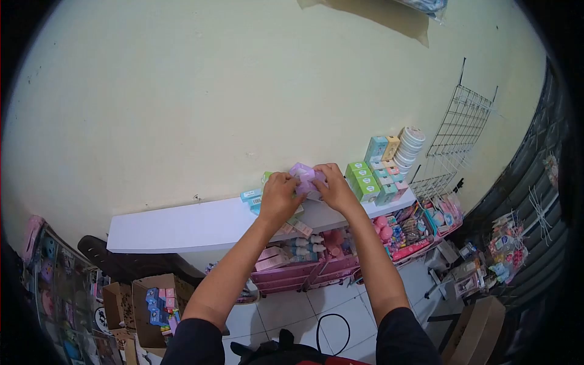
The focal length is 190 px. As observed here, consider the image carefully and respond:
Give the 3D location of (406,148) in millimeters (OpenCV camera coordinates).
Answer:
(371, -94, 496)

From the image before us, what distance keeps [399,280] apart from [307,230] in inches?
10.70

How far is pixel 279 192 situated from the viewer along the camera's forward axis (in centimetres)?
42.1

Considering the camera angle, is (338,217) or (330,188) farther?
(338,217)

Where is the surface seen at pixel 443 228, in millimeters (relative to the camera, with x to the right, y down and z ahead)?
(990, 320, 851)

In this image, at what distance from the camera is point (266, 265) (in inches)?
23.36

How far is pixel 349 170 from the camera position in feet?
1.89

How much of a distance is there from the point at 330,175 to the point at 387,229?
0.44 meters

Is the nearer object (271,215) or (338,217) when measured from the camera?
(271,215)

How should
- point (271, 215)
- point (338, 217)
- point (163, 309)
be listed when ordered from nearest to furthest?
1. point (271, 215)
2. point (338, 217)
3. point (163, 309)

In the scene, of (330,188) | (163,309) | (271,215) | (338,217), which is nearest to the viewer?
(271,215)

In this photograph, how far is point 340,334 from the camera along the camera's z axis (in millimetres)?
1183

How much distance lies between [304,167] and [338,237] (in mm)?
340

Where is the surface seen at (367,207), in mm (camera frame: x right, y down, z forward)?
(246, 89, 541)

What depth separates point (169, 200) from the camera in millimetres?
543

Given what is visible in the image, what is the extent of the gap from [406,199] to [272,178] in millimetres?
457

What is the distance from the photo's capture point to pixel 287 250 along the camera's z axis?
65.7cm

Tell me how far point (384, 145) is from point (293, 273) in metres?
0.85

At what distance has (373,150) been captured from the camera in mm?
515

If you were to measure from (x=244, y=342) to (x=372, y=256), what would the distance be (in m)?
1.27

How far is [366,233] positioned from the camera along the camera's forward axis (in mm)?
373

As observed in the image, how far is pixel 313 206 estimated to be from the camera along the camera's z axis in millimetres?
541
